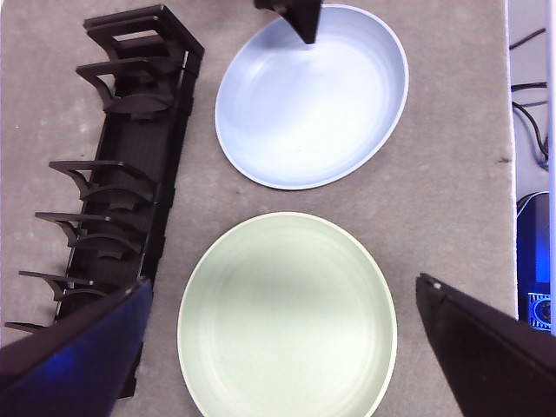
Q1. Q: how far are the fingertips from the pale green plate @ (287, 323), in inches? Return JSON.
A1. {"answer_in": 9.4}

